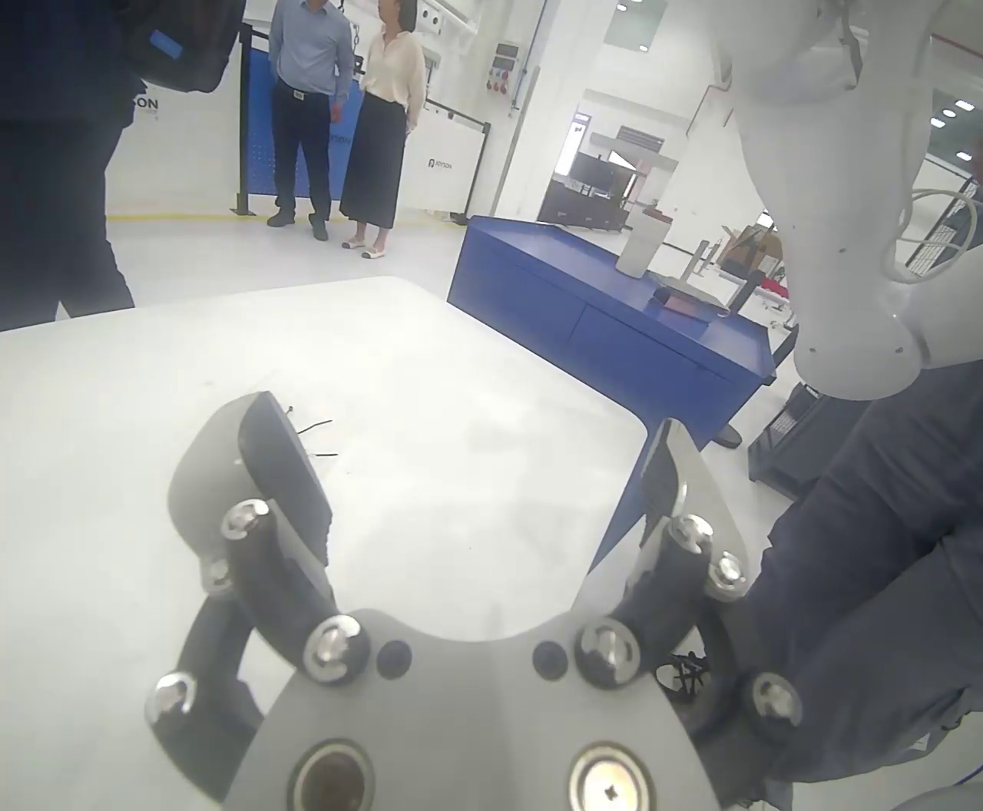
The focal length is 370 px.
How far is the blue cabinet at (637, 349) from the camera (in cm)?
70.4
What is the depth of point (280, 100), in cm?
223.8
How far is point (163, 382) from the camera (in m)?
0.360
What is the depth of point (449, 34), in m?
3.537
